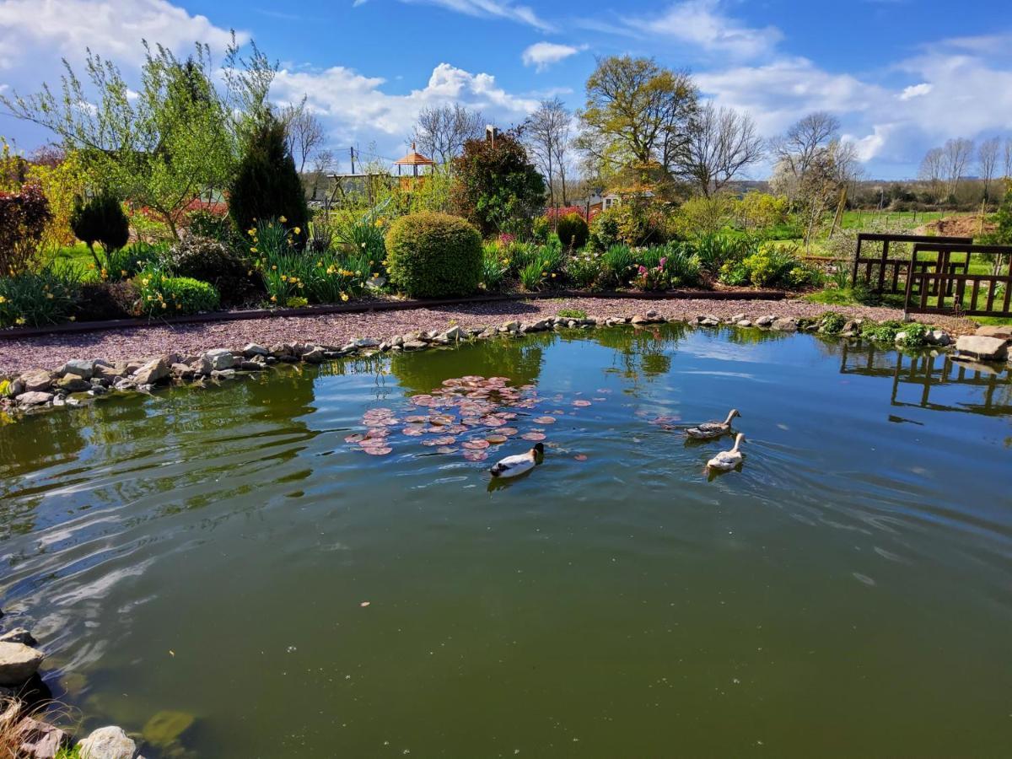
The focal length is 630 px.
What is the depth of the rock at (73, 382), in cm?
692.2
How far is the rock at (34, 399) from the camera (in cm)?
655.1
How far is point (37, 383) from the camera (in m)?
6.816
